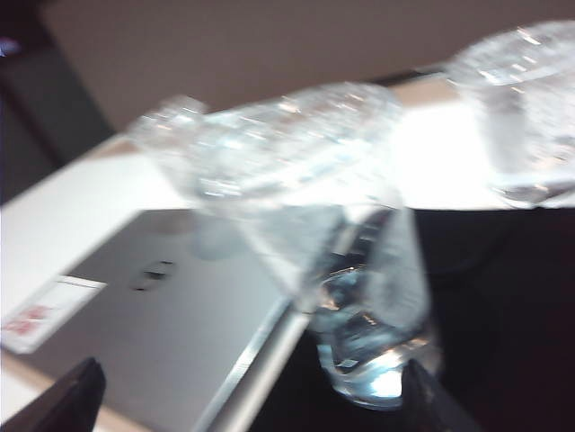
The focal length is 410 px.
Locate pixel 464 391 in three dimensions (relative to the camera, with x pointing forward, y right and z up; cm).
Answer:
(20.0, 8.4, -8.6)

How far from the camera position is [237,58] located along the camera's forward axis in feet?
2.466

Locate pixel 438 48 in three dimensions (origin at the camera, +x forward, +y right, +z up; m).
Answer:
(0.575, 0.205, 0.233)

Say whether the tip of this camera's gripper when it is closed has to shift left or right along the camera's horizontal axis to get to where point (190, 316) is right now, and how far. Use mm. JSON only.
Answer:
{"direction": "left", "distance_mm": 69}

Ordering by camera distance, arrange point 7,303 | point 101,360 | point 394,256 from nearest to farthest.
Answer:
point 394,256, point 101,360, point 7,303

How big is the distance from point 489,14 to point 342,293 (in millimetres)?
503

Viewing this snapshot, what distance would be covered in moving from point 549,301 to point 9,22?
3.662 m

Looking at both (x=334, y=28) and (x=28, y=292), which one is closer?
(x=28, y=292)

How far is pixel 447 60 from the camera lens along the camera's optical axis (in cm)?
58.1

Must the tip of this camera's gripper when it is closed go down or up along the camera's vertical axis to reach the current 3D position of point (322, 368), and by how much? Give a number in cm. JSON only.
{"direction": "down", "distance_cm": 5.4}

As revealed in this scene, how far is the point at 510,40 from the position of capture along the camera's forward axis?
0.932 feet

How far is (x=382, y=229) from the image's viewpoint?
16.1cm

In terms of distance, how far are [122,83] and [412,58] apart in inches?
26.87

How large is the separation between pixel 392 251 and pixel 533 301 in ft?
0.379

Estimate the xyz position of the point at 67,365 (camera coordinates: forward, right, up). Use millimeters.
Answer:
(320, -175, -118)

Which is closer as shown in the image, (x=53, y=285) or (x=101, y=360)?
(x=101, y=360)

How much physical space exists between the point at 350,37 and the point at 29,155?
3.113 metres

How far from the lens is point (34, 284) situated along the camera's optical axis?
527 millimetres

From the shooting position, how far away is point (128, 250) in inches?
18.18

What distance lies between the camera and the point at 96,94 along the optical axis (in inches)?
41.02

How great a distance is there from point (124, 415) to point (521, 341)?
233 millimetres

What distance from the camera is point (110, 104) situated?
3.427ft

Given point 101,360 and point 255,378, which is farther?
point 101,360

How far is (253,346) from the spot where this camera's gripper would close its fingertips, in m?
0.175

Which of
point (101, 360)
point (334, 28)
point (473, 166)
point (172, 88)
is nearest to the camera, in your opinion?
point (101, 360)

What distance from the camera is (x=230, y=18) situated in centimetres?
70.1

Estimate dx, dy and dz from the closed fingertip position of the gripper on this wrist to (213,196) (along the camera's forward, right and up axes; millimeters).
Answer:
(57, -21, 44)
